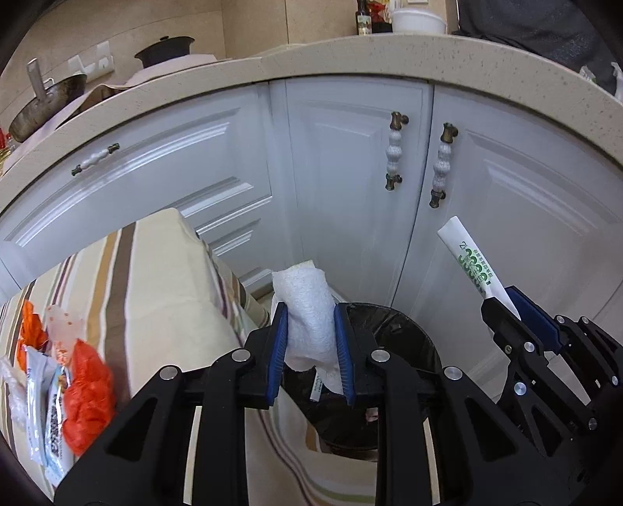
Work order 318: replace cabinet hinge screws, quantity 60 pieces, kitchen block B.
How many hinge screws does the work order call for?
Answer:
60 pieces
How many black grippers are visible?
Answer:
Two
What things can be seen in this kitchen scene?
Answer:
There are white cabinets, a speckled countertop, pans, a striped cloth, plastic bags, a lined bin, a white cloth and black grippers holding things.
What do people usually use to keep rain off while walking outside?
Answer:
An umbrella
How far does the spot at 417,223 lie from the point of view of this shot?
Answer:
36.0 centimetres
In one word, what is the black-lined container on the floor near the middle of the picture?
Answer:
Bin
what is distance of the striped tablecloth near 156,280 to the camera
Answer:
20.8 centimetres
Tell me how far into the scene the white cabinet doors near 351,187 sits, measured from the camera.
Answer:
44.6 centimetres
